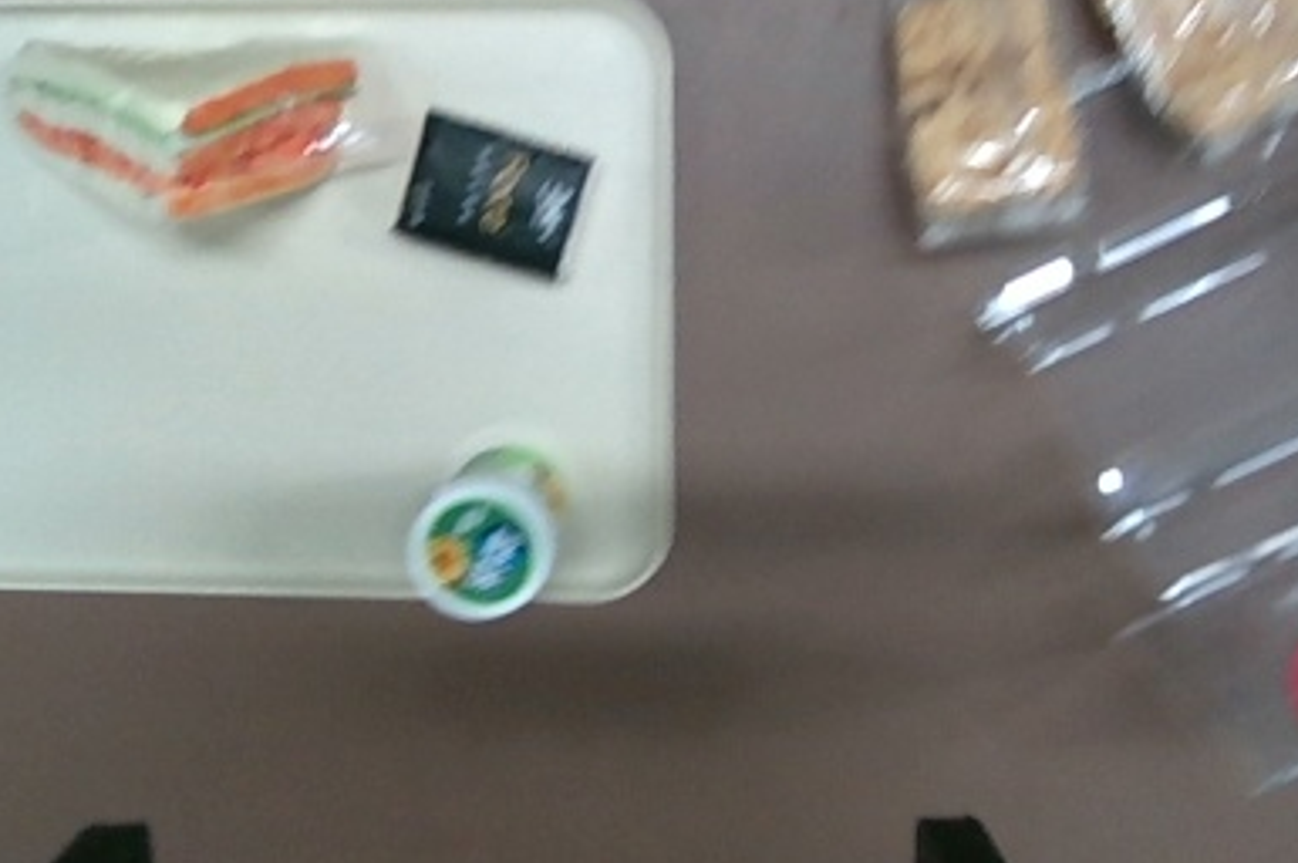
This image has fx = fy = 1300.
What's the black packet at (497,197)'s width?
0.069 meters

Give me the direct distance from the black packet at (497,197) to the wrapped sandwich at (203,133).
0.119 meters

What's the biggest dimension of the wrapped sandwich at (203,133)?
0.148 meters

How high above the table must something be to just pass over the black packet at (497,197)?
0.029 meters

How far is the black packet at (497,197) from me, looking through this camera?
0.540 meters

